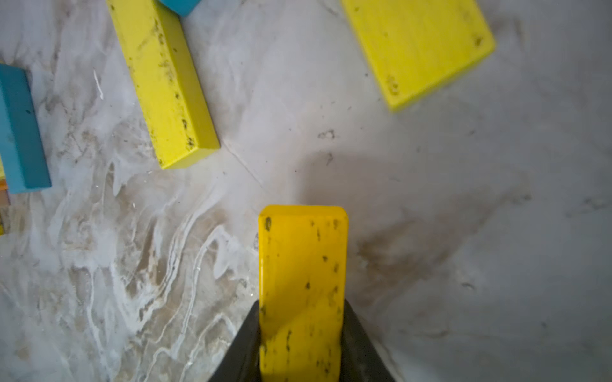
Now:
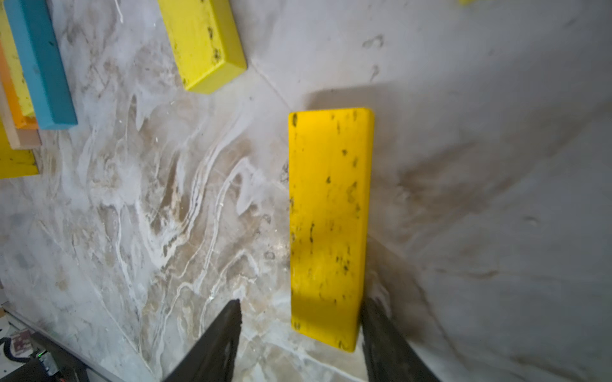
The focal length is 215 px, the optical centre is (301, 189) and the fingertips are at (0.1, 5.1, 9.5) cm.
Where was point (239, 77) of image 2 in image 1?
[213, 154]
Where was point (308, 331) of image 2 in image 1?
out of view
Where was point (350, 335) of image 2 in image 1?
out of view
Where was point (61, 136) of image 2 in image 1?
[33, 197]
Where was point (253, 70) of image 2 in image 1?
[225, 149]
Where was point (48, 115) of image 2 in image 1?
[20, 180]
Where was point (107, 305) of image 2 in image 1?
[74, 374]
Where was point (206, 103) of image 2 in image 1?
[182, 175]
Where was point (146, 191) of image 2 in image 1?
[121, 254]
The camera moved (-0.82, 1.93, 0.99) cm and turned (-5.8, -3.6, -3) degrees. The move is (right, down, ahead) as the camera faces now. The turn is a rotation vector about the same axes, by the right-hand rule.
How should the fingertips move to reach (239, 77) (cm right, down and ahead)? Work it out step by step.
Match in image 1: (213, 154)
Lens distortion: small, but non-square pixels can throw off triangulation
Estimated depth ≈ 10.2 cm
Right of the camera ≈ -2.9 cm
Down from the camera ≈ -5.0 cm
Offset = (right, down, depth) − fingertips = (-2.9, -5.0, 10.2) − (0.1, 5.1, 9.5) = (-3.0, -10.1, 0.7) cm
Would closing now pinch that exact spot? no
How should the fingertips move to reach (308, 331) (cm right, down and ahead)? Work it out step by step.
Match in image 1: out of view, so can't triangulate
Estimated depth ≈ 9.7 cm
Right of the camera ≈ 0.3 cm
Down from the camera ≈ 6.0 cm
Offset = (right, down, depth) − fingertips = (0.3, 6.0, 9.7) − (0.1, 5.1, 9.5) = (0.2, 0.9, 0.2) cm
Would closing now pinch that exact spot? yes
